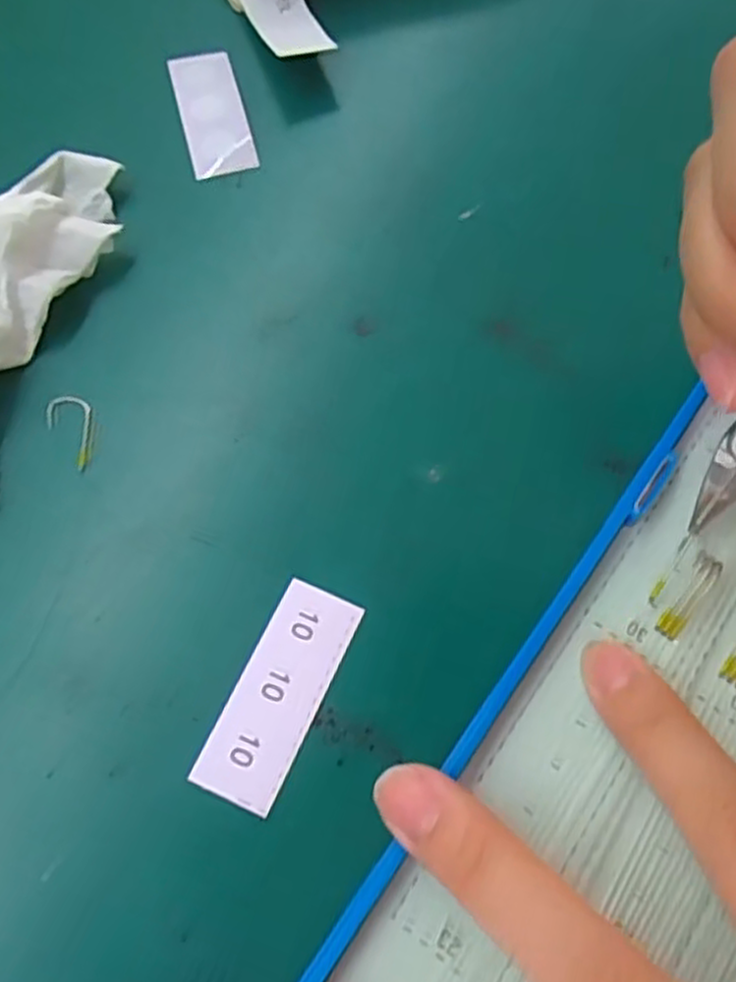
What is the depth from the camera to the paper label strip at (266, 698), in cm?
16.1
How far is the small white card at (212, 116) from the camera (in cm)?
22.4
